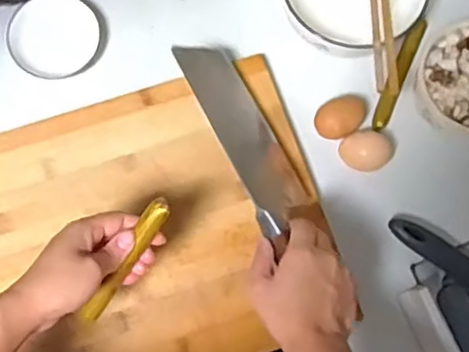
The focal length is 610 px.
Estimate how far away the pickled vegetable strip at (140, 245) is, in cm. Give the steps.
Opposite edges: (165, 199), (85, 322)
True size ≈ 12.1 cm
Apparent size = √((165 - 85)² + (322 - 199)²) = 147 px
Depth = focal length · true size / apparent size = 610 · 12.1 / 147 = 50.2 cm
